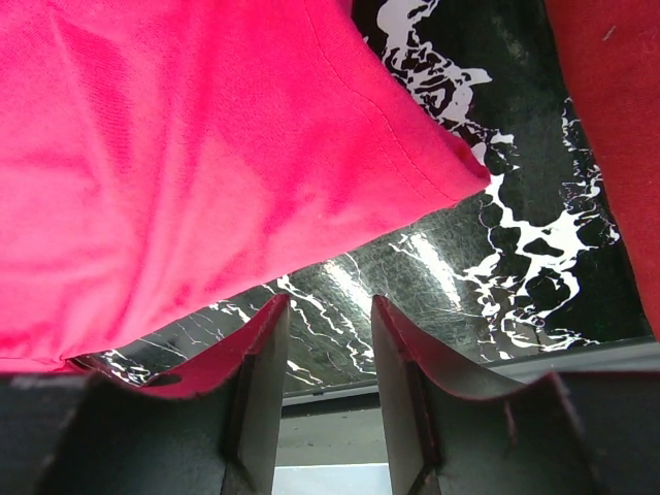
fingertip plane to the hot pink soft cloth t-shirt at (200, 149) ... 6.1 cm
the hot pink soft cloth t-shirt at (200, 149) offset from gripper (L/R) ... left by 5.4 cm
